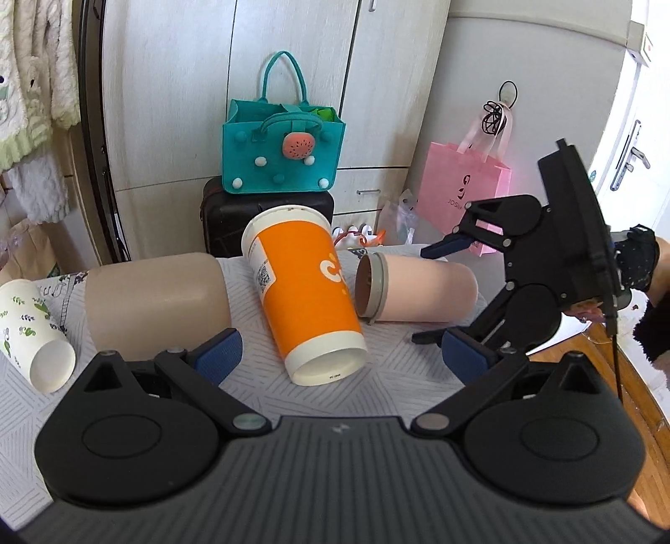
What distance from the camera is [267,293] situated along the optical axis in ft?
0.76

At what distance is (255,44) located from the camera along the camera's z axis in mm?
657

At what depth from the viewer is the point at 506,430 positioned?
0.169 feet

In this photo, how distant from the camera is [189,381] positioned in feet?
0.25

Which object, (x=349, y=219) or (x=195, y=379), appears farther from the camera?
(x=349, y=219)

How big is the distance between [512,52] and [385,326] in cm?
87.0

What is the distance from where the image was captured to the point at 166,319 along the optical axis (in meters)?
0.18

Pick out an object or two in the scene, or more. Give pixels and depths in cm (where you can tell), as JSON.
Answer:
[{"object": "orange paper cup", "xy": [308, 293], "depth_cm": 21.6}, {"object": "beige cup", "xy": [159, 301], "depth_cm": 18.1}, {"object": "grey patterned cloth", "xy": [377, 377], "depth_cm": 24.1}, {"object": "teal felt bag", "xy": [285, 155], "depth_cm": 67.6}, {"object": "pink paper bag", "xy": [465, 188], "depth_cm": 83.2}, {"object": "white leaf-print paper cup", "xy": [34, 331]}]

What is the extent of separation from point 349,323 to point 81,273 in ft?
0.90

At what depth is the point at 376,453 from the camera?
0.166 feet

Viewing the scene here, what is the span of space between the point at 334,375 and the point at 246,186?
608 mm

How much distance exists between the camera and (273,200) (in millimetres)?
767

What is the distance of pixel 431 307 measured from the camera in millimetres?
276

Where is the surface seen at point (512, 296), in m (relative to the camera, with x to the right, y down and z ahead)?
(0.126, 0.028, 0.202)

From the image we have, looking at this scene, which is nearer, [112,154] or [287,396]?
[287,396]

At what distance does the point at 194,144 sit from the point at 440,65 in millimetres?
869

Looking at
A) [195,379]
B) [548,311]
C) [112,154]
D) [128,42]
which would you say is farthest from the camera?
[112,154]

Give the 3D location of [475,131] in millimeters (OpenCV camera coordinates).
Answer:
(394, -366, 792)
